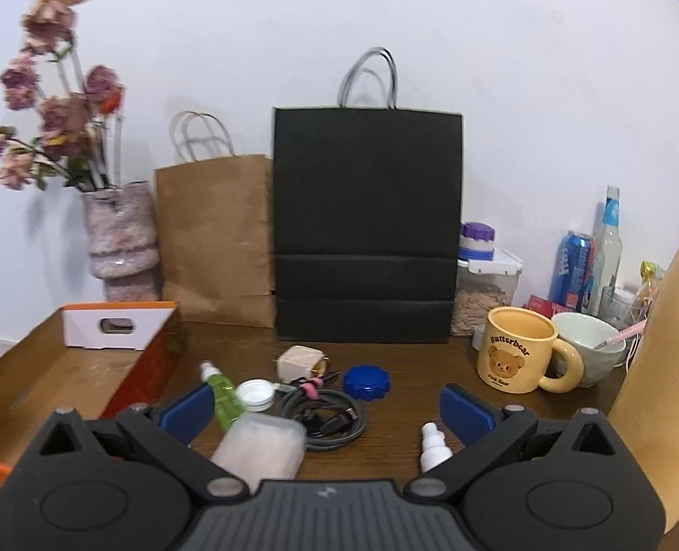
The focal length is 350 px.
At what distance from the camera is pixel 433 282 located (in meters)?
0.47

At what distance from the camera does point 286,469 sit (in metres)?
0.23

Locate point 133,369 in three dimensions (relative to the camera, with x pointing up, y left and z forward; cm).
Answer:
(-8.8, 20.1, 28.6)

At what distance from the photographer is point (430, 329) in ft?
1.59

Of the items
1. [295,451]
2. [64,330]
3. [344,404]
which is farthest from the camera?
[64,330]

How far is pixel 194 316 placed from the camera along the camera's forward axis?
1.785 feet

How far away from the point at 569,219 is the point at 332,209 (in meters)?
0.45

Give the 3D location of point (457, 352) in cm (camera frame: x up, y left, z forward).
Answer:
(-10.7, -16.8, 46.3)

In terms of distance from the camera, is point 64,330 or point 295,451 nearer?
point 295,451

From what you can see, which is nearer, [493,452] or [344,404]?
[493,452]

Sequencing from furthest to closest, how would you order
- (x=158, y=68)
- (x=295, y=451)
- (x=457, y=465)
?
(x=158, y=68), (x=295, y=451), (x=457, y=465)

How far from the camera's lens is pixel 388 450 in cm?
29.1

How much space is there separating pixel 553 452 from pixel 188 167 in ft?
1.87

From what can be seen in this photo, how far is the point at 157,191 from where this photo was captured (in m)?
0.52

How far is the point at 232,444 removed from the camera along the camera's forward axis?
0.805 feet

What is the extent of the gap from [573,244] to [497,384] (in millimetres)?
325

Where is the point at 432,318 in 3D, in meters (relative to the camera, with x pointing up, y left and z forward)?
(-0.061, -0.133, 0.482)

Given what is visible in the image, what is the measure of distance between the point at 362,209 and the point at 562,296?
412 mm

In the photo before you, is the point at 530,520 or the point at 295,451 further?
the point at 295,451

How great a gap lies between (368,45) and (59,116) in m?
0.48

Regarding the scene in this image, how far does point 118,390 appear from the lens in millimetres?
250

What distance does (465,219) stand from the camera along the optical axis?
558mm

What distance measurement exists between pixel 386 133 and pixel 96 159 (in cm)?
44.2
